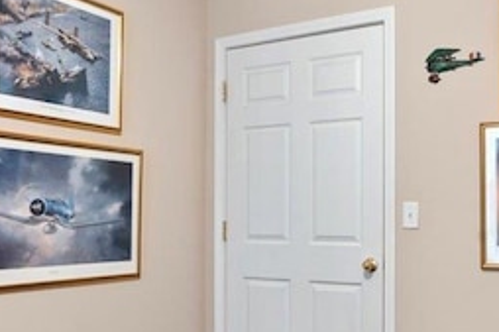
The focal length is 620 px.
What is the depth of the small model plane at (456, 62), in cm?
287.1
